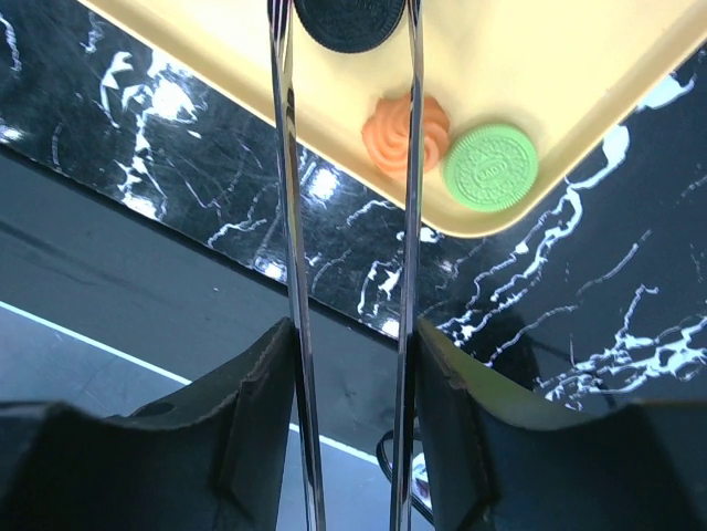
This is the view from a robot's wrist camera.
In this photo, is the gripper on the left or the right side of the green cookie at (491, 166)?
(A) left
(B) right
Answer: A
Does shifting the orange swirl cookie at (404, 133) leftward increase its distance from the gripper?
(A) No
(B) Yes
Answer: A
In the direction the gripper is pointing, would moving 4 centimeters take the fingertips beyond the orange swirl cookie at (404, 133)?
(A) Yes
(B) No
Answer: B
